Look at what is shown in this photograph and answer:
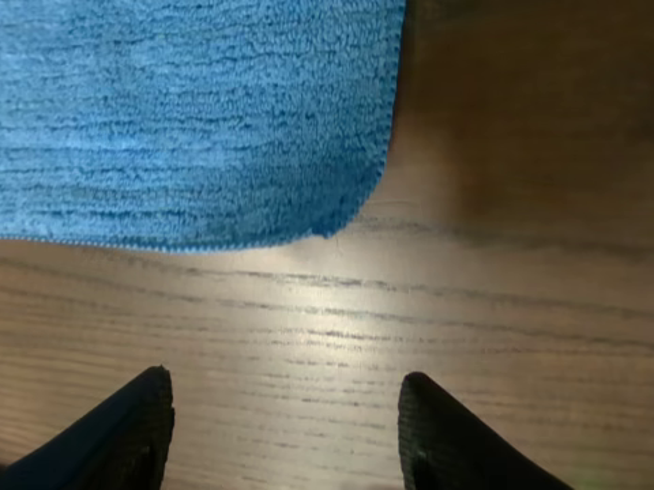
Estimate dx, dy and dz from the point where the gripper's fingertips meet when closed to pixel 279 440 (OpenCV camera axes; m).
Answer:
(-0.009, 0.041, 0.075)

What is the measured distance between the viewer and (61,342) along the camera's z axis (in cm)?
17.1

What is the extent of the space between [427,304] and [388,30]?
7.7 cm

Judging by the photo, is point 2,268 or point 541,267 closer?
point 541,267

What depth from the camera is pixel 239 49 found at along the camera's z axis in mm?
113

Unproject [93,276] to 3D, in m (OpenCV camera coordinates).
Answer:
(-0.086, 0.012, 0.156)

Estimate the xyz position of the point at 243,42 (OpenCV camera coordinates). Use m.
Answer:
(-0.022, -0.052, 0.112)

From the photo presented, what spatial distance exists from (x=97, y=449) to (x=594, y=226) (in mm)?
123

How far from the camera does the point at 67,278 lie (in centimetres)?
15.8

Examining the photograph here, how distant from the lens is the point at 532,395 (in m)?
0.143

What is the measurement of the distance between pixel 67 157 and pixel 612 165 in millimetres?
155

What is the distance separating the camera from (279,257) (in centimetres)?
14.0

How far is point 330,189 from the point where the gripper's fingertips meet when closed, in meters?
0.055

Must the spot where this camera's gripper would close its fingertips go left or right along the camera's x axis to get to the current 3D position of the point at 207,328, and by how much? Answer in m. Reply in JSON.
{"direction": "left", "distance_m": 0.033}

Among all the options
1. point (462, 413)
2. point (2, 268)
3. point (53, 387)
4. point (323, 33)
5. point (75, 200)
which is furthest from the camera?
point (53, 387)

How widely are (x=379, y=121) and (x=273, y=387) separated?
10.1 cm

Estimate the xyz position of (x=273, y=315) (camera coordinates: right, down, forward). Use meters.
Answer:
(-0.018, 0.024, 0.148)

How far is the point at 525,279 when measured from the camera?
0.129 metres

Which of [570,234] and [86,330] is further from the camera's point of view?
[86,330]

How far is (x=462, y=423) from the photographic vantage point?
7.6 cm

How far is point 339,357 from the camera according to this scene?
150 mm

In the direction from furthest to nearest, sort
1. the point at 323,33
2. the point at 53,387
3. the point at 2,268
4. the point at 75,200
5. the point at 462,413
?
the point at 53,387
the point at 2,268
the point at 75,200
the point at 323,33
the point at 462,413

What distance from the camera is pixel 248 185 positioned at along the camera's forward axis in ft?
0.417

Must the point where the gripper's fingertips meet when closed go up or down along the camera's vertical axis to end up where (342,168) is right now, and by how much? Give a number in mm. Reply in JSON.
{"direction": "up", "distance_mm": 55}

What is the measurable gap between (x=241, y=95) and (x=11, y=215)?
0.316 ft

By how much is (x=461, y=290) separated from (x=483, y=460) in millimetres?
71

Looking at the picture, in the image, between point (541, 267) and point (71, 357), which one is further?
point (71, 357)
